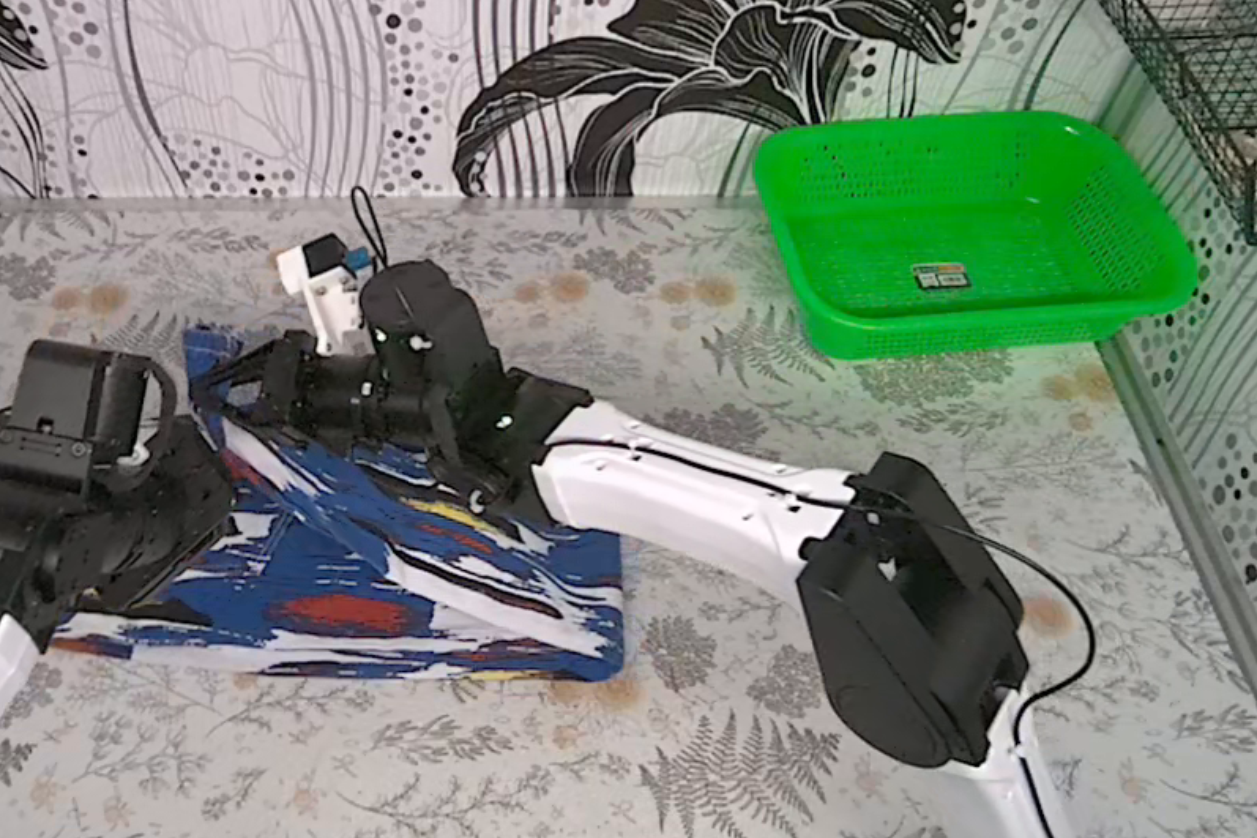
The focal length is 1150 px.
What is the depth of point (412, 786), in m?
0.85
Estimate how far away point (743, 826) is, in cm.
83.7
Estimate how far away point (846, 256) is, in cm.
118.7
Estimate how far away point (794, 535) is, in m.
0.56
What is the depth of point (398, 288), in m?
0.69
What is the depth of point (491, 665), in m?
0.91
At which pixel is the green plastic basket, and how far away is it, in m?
(887, 242), 1.194 m
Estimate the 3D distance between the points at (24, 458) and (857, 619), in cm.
39.5
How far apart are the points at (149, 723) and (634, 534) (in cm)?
46.4
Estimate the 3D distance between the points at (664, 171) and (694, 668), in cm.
55.3
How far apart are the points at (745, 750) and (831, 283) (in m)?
0.49
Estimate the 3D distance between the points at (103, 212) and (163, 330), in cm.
18.9
